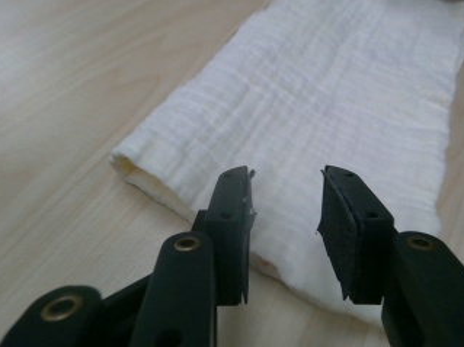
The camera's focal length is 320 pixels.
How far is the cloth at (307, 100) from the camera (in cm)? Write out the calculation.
Real size ~ 14.8 cm
Edge pixels: (224, 46), (440, 186)
Apparent size = sqrt((440 - 224)**2 + (186 - 46)**2) = 257 px
Distance = focal length * real size / apparent size = 320 * 14.8 / 257 = 18.4 cm
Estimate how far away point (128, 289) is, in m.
0.066
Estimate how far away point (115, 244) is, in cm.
12.9
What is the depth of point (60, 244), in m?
0.125
